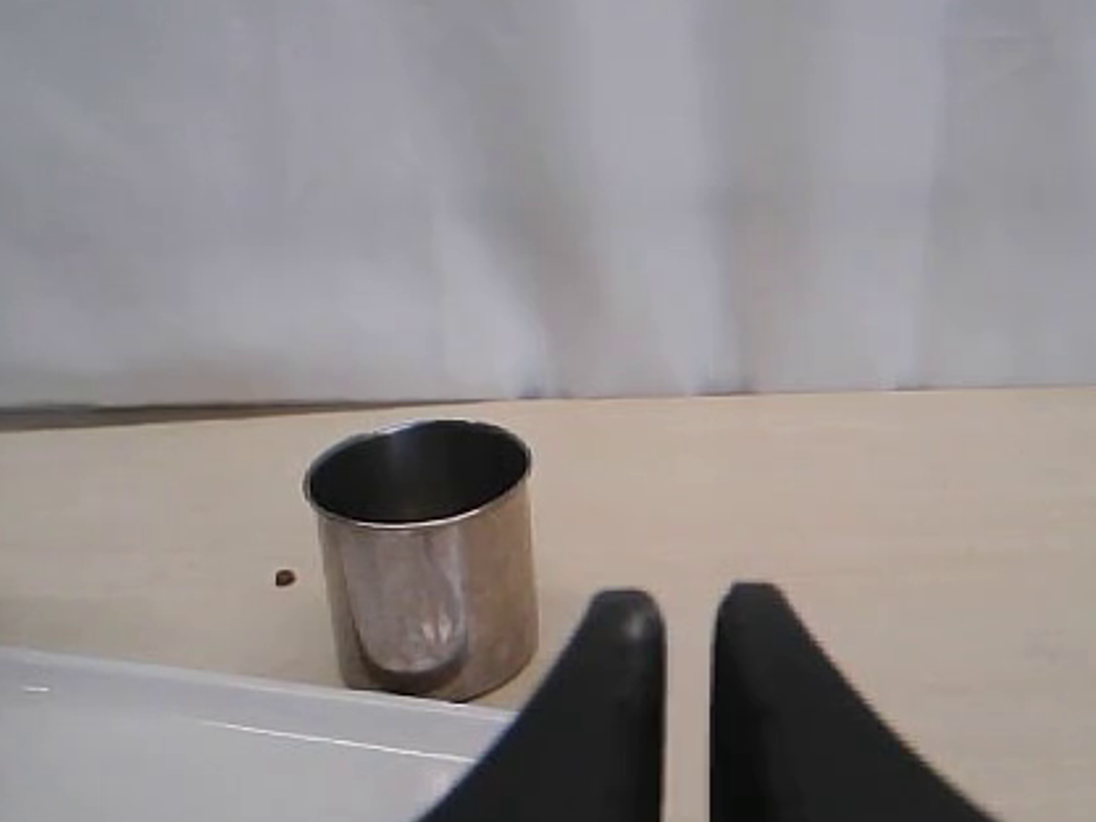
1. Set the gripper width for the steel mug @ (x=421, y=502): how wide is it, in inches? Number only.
2.9
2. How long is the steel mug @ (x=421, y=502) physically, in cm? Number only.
10.9
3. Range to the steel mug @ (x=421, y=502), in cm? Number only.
52.2
